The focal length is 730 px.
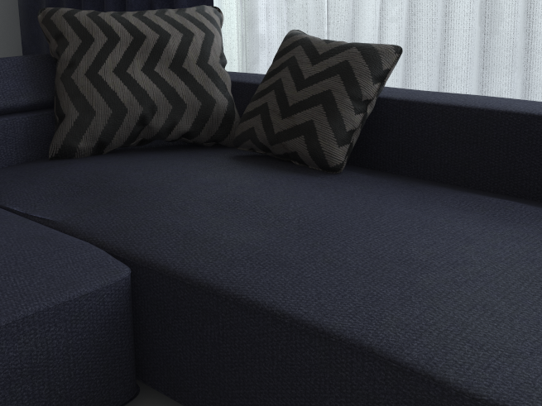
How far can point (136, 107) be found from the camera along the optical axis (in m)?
2.09

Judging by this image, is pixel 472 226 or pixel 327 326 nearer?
pixel 327 326

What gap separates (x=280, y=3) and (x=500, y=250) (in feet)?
6.16

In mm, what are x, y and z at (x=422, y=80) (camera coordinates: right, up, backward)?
(543, 438, -2597)

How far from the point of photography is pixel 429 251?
4.42 ft

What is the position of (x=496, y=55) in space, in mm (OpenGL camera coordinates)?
(738, 482, -2370)

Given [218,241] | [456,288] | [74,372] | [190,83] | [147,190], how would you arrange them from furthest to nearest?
[190,83] → [147,190] → [218,241] → [74,372] → [456,288]

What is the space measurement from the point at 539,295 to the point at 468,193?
0.54 m

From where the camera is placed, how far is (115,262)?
141cm

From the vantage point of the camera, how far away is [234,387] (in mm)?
1290

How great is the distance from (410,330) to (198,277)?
40 cm

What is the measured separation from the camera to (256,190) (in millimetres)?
1677

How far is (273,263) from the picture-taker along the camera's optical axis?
1324mm

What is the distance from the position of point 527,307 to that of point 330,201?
1.77 feet

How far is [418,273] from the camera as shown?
4.15 feet

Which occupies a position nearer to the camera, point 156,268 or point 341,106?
point 156,268

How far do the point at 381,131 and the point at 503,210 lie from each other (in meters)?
0.49

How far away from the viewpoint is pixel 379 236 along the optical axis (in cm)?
141

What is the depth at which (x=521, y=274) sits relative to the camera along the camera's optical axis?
4.17ft

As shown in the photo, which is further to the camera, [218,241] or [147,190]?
[147,190]

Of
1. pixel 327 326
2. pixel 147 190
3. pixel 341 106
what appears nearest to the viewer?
pixel 327 326

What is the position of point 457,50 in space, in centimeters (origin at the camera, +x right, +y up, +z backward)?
(64, 52, -248)

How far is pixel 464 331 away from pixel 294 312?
26 cm
